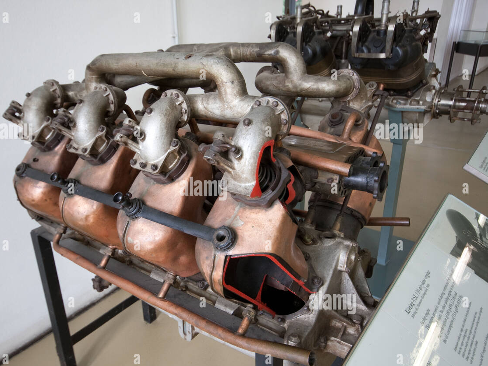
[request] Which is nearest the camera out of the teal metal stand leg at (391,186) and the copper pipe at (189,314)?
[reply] The copper pipe.
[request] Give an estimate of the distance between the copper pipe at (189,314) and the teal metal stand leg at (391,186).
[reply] 40.3 inches.
